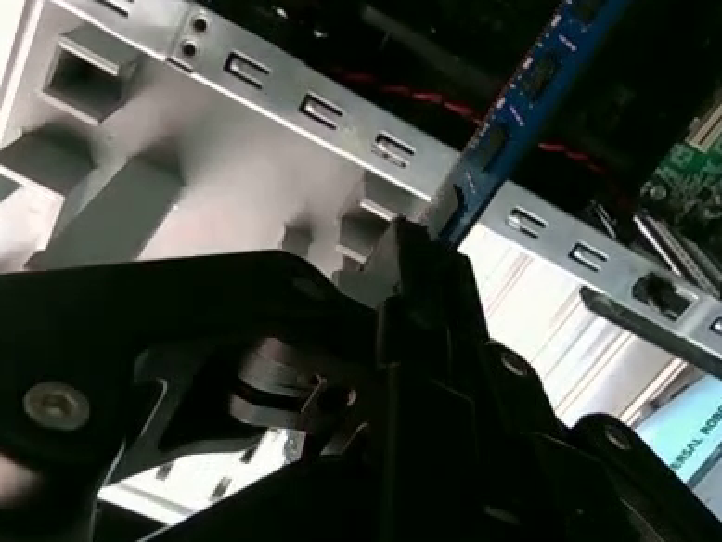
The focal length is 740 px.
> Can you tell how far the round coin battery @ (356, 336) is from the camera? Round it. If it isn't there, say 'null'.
null
> At what distance from the camera does pixel (333, 231) appear? Round it.
39 cm
> Give a pixel on the ram, and its distance along the optical axis in centimetres. If it isn't there, say 'null'.
(546, 60), 16 cm
